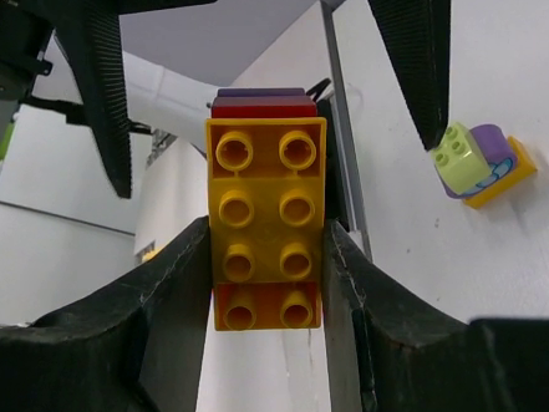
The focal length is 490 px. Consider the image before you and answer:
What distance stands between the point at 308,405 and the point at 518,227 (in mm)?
289

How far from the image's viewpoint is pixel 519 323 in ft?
0.11

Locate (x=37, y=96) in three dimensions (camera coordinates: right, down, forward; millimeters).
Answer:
(-223, -104, 459)

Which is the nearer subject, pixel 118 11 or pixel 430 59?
pixel 430 59

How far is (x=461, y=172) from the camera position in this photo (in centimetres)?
37.0

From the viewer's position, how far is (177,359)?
99 mm

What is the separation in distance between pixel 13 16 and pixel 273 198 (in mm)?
371

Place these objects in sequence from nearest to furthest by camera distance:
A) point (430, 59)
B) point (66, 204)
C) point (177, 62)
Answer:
1. point (430, 59)
2. point (177, 62)
3. point (66, 204)

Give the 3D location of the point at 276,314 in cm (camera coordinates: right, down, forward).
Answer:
(0.1, 3.1, 14.4)

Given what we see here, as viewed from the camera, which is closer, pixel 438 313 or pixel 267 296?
pixel 438 313

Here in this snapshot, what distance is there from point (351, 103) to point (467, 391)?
0.60 m

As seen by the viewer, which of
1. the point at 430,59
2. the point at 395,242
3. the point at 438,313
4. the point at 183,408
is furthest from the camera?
the point at 395,242

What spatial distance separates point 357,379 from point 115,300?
43 mm

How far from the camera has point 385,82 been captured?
22.54 inches

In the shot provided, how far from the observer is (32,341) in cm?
4.7

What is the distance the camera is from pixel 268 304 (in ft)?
0.47

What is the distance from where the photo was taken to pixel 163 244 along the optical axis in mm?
931

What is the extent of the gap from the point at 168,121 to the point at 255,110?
0.38m

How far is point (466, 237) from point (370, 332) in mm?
397

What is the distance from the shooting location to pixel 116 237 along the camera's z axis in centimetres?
236.5

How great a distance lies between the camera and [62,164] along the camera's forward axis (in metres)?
2.36

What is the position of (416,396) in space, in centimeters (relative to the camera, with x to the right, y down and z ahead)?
(1.5, 2.0, 5.1)

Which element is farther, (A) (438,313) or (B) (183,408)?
(B) (183,408)
